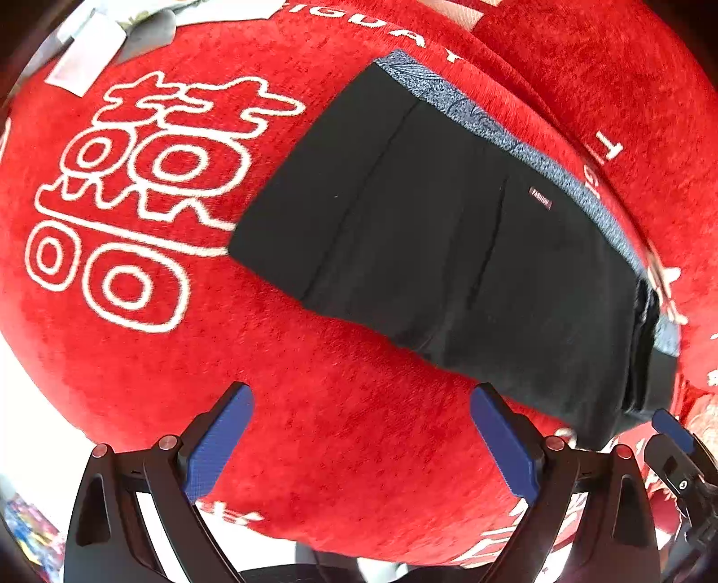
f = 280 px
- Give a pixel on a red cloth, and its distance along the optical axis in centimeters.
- [341, 404], 15.2 cm
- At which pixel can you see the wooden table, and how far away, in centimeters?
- No wooden table visible.
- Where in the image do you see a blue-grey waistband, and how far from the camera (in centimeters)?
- [507, 134], 16.0 cm
